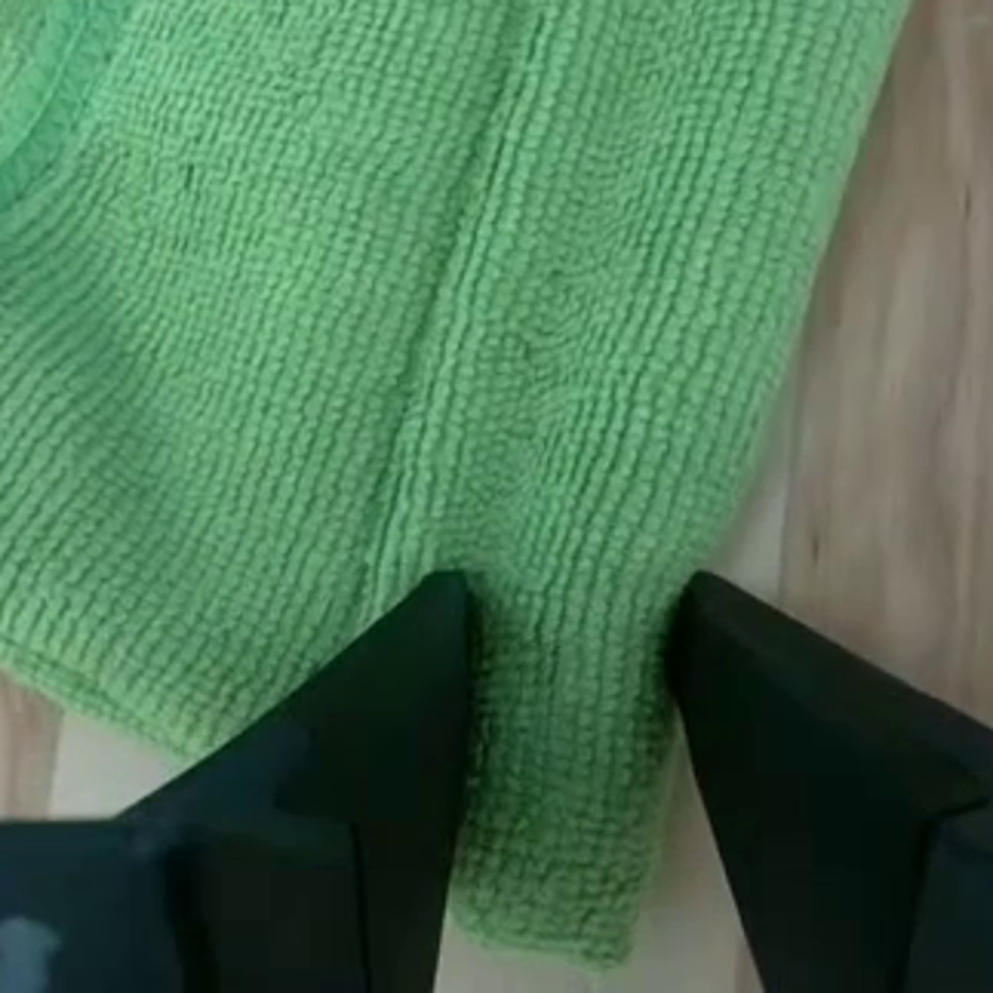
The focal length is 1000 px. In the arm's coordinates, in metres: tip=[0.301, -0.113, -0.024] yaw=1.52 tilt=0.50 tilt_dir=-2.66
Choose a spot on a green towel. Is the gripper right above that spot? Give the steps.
Green towel: at (278, 305)
Where the gripper would land: (567, 624)
Offset right in the picture ≈ -0.030 m
Offset up in the picture ≈ 0.036 m
Picture right, in the arm's axes = (cos(yaw), sin(yaw)) = (cos(1.52), sin(1.52)) = (0.051, 0.999)
Picture up, in the arm's axes = (-sin(yaw), cos(yaw)) = (-0.999, 0.051)
Move = offset right * picture right + offset up * picture up = -0.030 * (0.051, 0.999) + 0.036 * (-0.999, 0.051) = (-0.037, -0.028) m
Target = tip + move = (0.301, -0.113) + (-0.037, -0.028) = (0.264, -0.141) m
Length of the move = sqrt((-0.037)^2 + (-0.028)^2) = 0.046 m
Lined up (within 0.02 m)? 0.046 >= 0.02, so no
